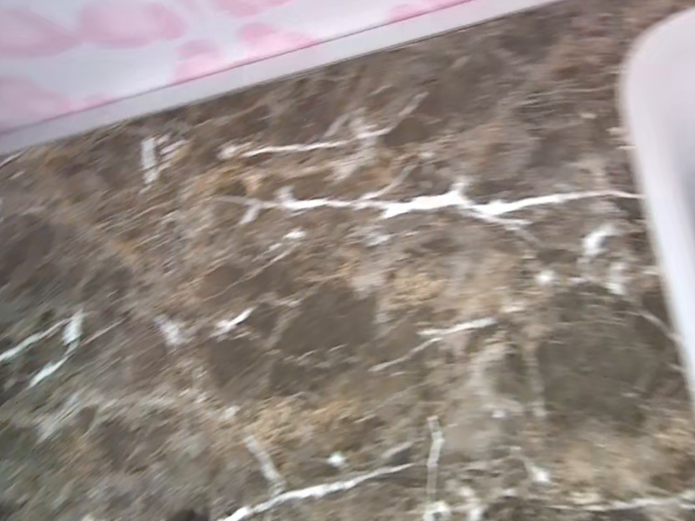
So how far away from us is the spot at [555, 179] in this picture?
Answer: 34.1 cm.
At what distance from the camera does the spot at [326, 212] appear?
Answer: 41.0 cm.
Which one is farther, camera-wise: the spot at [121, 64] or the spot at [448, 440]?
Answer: The spot at [121, 64].
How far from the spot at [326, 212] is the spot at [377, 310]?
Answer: 7.9 cm.
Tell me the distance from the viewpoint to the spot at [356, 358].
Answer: 37.4 cm.
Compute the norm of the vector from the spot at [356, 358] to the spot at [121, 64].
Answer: 31.1 cm.
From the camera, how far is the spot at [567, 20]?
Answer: 36.2 cm.
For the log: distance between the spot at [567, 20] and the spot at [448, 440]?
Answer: 27.4 cm.
